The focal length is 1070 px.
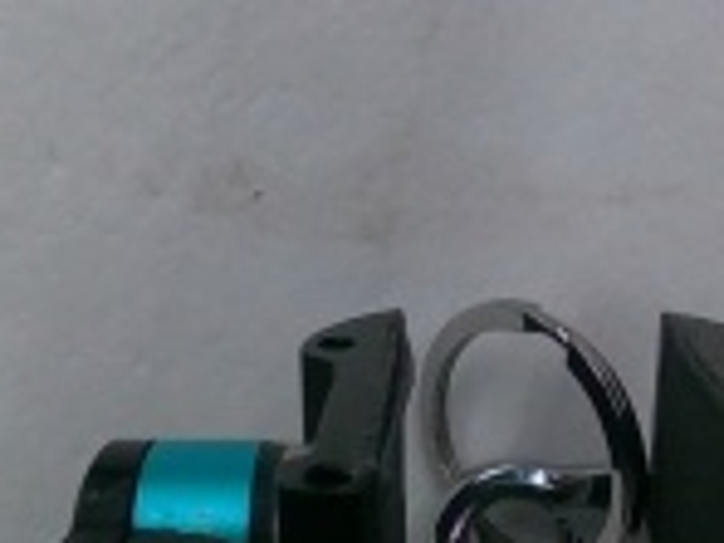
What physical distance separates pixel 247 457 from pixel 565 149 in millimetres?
57

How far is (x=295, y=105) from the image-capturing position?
12.5 cm

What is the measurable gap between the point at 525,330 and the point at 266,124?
0.04 meters

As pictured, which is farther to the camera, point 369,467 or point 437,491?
point 437,491

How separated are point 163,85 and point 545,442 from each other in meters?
0.06

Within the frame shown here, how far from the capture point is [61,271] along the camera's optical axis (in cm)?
12.7

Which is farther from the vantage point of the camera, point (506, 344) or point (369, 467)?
point (506, 344)

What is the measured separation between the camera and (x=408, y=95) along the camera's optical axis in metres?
0.12

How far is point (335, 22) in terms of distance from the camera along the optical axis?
125 mm

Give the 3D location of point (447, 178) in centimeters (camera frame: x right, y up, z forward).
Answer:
(1.0, 1.0, 12.2)

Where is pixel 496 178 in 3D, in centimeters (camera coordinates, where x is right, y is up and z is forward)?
(1.6, 1.0, 12.2)

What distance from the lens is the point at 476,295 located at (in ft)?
0.40

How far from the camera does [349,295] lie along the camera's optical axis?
123 millimetres

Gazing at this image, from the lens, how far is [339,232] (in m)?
0.12

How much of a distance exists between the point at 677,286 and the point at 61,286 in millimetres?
71

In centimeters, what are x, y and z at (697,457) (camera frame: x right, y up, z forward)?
(2.7, -1.5, 8.5)

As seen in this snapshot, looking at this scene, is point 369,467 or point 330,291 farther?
point 330,291

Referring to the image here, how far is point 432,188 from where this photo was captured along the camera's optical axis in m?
0.12

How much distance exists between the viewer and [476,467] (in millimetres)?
108

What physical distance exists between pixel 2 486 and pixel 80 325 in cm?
2.1

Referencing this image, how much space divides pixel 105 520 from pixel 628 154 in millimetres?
71
